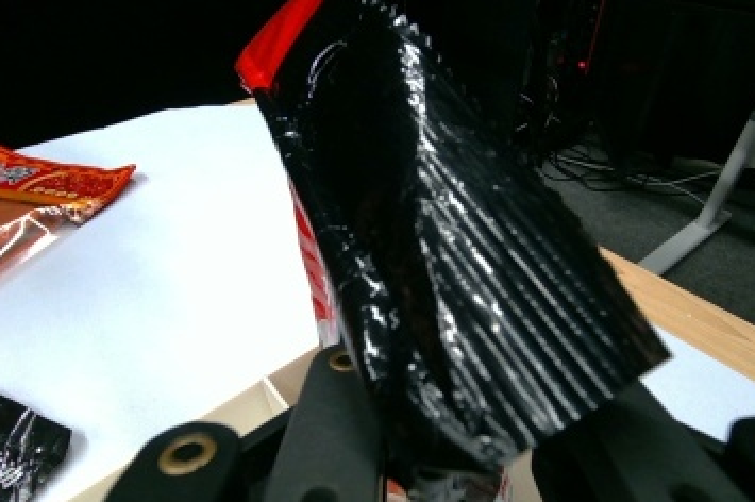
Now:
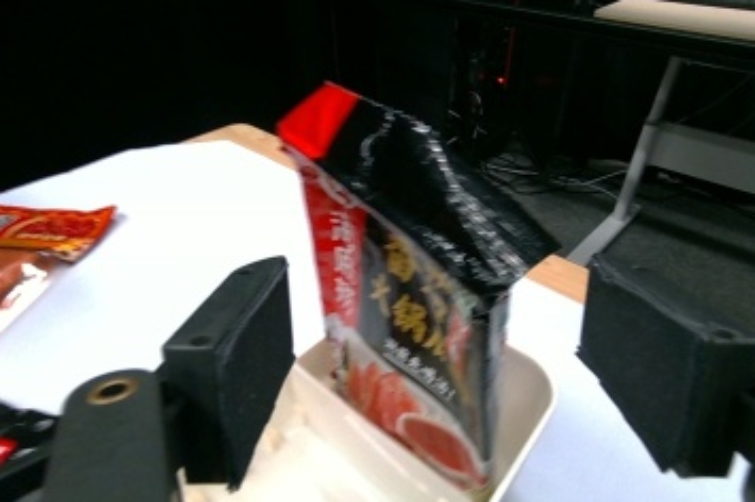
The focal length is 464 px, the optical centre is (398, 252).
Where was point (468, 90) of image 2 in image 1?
[545, 74]
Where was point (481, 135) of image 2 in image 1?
[554, 123]
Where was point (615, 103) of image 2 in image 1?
[713, 95]
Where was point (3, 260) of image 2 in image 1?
[6, 214]
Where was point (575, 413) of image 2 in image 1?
hidden
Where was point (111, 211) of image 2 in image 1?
[131, 171]
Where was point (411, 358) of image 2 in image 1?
hidden
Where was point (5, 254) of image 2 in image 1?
[12, 207]
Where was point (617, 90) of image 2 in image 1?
[718, 80]
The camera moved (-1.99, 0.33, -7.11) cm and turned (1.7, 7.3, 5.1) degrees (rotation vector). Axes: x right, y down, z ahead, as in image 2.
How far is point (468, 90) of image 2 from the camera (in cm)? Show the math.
Same point in image 1: (545, 74)
Lens distortion: small
Corrected for the turn = (545, 74) rotated by (-1.7, -7.3, -5.1) degrees = (466, 85)
Disparity in y = 85 - 90 = -5 px, too small to triangulate
Estimated depth: about 187.3 cm
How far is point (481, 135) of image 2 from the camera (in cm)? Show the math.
Same point in image 1: (554, 123)
Lens distortion: small
Corrected for the turn = (554, 123) rotated by (-1.7, -7.3, -5.1) degrees = (479, 131)
Disparity in y = 131 - 135 = -4 px, too small to triangulate
Estimated depth: about 202.3 cm
